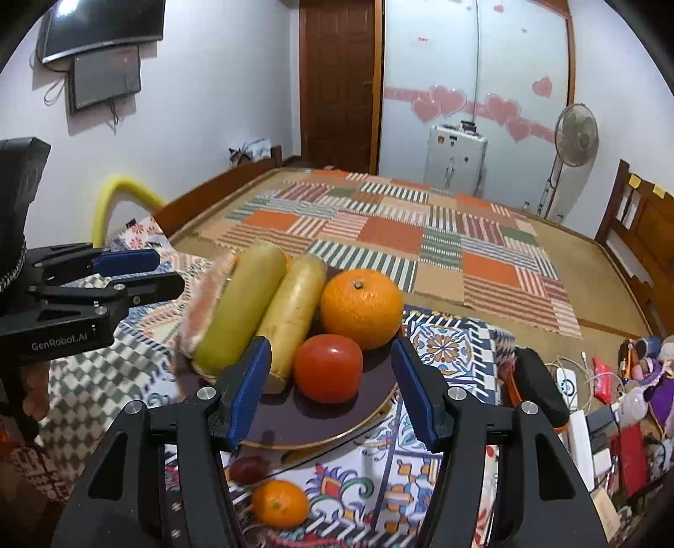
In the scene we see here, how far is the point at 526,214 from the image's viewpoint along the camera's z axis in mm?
978

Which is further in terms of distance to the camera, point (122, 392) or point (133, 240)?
point (133, 240)

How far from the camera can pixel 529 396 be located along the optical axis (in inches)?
9.88

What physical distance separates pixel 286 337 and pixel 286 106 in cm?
279.9

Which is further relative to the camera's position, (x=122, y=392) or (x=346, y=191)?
(x=346, y=191)

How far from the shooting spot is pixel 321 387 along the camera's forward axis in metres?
0.152

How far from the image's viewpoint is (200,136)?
138.6cm

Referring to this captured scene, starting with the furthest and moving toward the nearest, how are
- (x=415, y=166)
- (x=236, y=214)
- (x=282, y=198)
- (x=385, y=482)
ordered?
(x=415, y=166) → (x=282, y=198) → (x=236, y=214) → (x=385, y=482)

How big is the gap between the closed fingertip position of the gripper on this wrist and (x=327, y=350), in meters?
0.029

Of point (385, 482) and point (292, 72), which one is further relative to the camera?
point (292, 72)

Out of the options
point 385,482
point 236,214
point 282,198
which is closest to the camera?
point 385,482

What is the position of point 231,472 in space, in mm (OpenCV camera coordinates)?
(-63, 124, 126)

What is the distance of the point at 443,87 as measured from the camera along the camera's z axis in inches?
53.13

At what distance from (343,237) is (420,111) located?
4.943 feet

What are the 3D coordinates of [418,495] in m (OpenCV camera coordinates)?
(0.059, 0.144, 0.121)

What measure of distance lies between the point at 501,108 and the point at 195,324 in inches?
83.70

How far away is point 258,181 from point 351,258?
73.9cm

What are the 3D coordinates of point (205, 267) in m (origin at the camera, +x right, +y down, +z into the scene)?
(-0.165, -0.016, 0.323)

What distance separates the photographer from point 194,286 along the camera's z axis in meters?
0.292

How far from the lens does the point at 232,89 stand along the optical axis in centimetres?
147.9

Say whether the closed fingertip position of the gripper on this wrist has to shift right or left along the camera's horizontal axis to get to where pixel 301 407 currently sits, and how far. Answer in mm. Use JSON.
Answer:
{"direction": "left", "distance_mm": 20}

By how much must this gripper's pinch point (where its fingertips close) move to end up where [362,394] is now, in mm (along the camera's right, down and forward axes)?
(23, 44, 42)

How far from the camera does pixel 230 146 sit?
5.602 ft

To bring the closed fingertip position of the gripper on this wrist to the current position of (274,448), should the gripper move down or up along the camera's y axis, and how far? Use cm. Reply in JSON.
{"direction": "down", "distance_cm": 6.4}

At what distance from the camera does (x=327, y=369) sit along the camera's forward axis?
152 millimetres

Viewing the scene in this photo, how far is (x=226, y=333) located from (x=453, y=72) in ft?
6.825

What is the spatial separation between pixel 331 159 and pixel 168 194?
5.929 feet
